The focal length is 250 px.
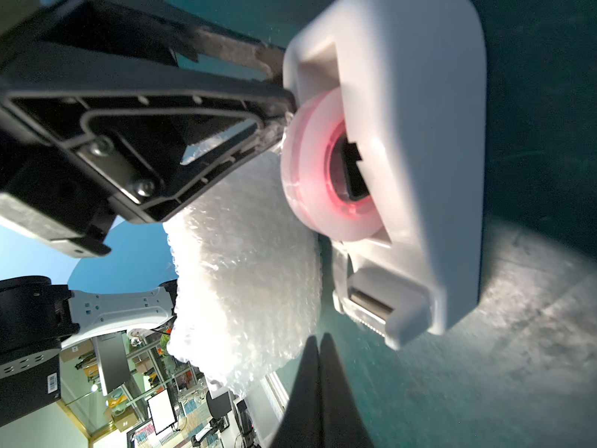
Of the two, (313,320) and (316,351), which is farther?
(313,320)

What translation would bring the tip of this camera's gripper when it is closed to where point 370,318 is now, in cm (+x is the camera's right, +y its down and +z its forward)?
(2.3, -1.3, 0.4)

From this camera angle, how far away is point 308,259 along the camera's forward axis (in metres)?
0.177

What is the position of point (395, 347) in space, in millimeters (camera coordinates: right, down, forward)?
(36, 42, 92)

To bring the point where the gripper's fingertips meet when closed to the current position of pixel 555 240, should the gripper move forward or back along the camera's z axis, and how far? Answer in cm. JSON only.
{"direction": "back", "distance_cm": 1.9}

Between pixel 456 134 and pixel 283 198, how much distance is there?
0.110m

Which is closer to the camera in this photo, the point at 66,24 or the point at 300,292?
the point at 66,24

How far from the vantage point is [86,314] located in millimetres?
419

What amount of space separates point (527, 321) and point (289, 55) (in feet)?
0.414

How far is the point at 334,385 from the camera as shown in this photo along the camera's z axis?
0.246 ft

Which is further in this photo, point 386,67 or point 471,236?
point 471,236

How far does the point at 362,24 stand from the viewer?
63 millimetres

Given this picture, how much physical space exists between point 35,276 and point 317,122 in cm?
47.4

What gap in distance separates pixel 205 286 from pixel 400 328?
106 millimetres

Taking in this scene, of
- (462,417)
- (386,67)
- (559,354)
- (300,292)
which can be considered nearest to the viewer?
(386,67)

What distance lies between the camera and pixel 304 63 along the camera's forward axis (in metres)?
0.084

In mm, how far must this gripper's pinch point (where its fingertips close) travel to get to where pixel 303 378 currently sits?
17

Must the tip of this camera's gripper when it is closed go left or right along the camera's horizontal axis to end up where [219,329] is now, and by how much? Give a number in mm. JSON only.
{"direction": "left", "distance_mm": 50}

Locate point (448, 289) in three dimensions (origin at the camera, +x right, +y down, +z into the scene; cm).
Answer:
(5.3, 2.1, 8.7)

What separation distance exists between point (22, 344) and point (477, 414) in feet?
1.511

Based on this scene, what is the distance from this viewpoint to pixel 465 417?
12.4 centimetres

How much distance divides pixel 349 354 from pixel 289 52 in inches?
7.83

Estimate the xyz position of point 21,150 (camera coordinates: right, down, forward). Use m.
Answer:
(-0.087, -0.021, 0.083)

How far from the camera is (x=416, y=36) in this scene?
0.064 meters

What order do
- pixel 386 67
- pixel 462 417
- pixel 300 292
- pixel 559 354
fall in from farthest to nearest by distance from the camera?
pixel 300 292, pixel 462 417, pixel 559 354, pixel 386 67

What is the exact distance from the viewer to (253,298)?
0.504 feet

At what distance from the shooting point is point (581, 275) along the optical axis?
7.4cm
